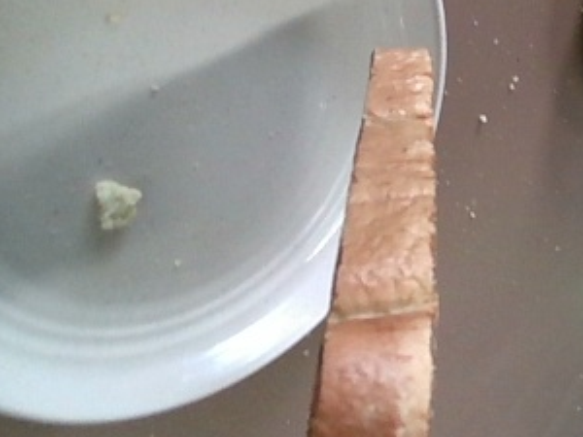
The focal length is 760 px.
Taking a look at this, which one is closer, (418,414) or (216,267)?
(418,414)

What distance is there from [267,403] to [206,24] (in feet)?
0.632

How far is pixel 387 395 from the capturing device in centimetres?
11.6

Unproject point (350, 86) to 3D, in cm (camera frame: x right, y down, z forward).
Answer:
(2.3, -5.2, 29.4)

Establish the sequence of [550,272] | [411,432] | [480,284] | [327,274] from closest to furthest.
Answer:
[411,432], [327,274], [480,284], [550,272]

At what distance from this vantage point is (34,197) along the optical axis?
0.231 meters

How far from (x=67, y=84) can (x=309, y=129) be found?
0.097 metres

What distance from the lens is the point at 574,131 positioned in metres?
0.438

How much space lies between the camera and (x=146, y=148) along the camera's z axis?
25.1 centimetres

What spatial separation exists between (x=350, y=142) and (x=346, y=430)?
0.665 ft

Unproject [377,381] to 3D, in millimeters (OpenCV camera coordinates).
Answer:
(14, 25, 117)

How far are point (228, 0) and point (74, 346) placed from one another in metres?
0.123

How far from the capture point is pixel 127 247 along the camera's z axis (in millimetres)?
262

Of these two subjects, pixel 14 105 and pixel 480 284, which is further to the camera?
pixel 480 284

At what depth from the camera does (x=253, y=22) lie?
0.255 m

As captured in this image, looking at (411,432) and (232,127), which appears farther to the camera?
(232,127)

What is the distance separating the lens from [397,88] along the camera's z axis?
182mm

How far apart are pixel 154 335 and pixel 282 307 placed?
56mm

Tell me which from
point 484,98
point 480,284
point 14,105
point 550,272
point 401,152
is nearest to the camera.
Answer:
point 401,152

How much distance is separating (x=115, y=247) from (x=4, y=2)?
0.085m

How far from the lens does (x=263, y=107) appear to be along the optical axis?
274 mm

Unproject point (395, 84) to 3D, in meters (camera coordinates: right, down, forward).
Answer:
(0.026, -0.033, 0.183)

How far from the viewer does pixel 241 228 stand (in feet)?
0.961
